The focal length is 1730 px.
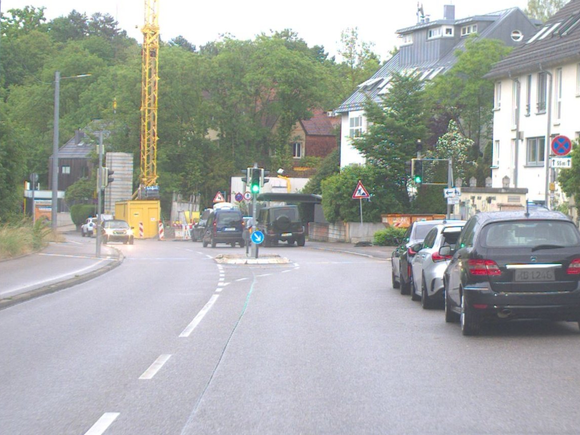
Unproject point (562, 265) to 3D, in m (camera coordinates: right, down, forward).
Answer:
(3.44, 0.60, 21.76)

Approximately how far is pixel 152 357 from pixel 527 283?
5.12 meters

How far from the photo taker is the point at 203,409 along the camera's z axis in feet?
46.5

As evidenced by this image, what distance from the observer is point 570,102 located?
7372 centimetres

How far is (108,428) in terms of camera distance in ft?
42.4

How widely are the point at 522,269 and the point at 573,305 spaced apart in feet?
2.57

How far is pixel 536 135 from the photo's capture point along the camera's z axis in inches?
3091

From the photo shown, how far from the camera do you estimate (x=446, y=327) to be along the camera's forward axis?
24.4 m

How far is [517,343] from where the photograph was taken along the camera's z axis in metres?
20.8

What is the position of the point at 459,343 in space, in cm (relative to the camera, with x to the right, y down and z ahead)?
(206, 151, 2086)

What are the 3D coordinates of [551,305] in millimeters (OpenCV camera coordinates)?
(3288, 1095, 21702)

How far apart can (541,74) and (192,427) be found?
6708 cm

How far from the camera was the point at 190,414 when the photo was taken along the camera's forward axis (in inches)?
539

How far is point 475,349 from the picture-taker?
20.3 m

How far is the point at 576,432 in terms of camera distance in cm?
1244
